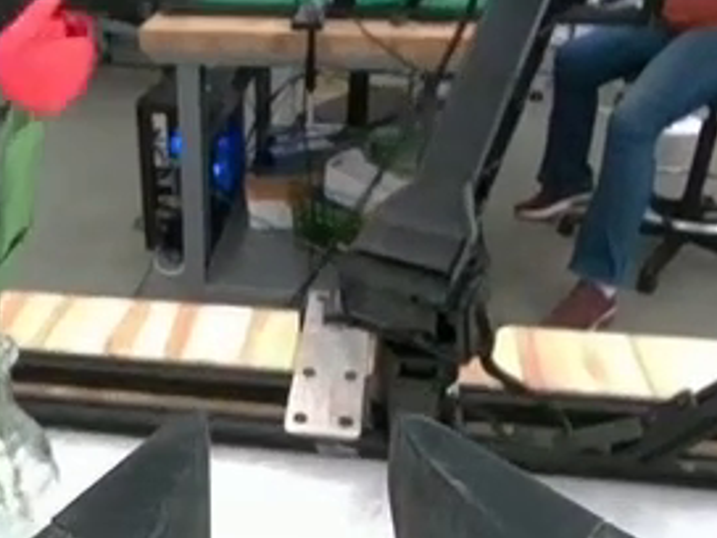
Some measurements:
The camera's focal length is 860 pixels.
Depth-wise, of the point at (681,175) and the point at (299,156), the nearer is the point at (299,156).
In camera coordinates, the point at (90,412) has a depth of 0.572 metres.
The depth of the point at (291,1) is 1.892 metres.
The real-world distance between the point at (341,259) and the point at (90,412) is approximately 0.206 metres.
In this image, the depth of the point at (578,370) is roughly 0.666 metres.
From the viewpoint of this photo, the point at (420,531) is 0.093 metres away.
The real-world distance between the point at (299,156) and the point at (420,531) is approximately 2.500 metres.
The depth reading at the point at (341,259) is 0.541 metres.
